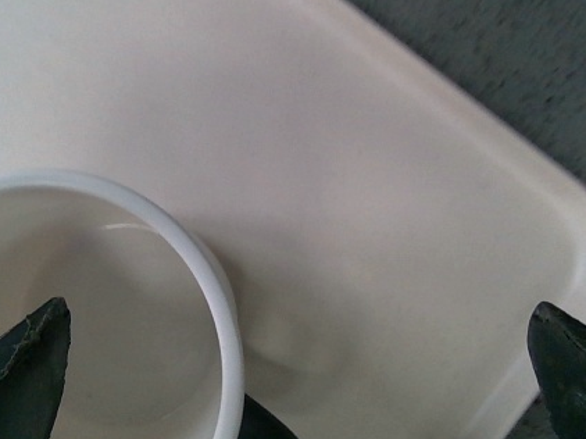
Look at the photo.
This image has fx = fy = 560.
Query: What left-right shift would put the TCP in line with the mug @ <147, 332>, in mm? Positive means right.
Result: -49
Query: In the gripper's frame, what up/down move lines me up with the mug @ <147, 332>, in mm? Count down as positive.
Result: 83
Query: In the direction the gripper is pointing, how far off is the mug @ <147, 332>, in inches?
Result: 3.2
